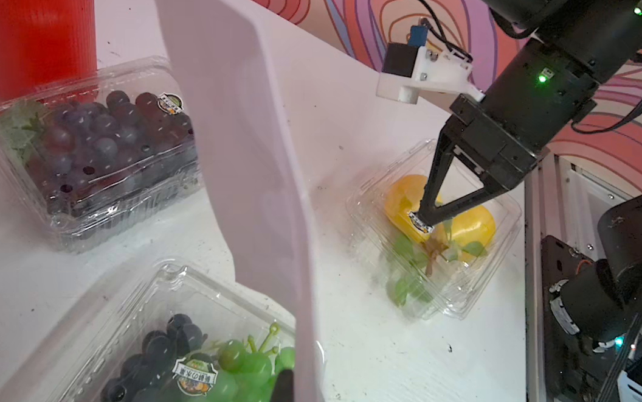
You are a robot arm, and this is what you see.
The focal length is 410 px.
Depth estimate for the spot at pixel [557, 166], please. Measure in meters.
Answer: 0.674
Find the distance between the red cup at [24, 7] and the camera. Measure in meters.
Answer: 0.293
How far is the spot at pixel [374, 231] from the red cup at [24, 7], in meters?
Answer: 0.366
